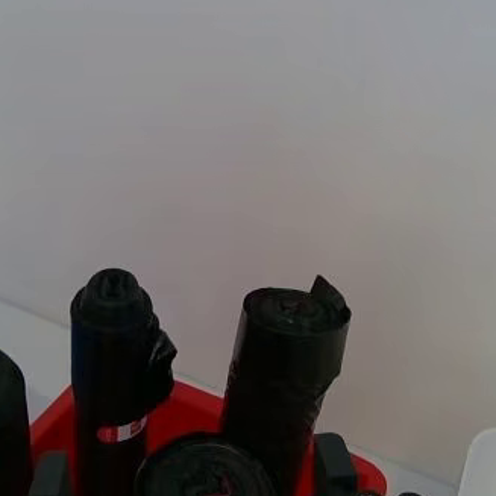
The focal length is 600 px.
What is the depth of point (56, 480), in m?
0.150
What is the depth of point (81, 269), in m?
0.469
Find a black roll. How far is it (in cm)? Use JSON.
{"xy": [287, 361], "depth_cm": 25.2}
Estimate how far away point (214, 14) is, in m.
0.336
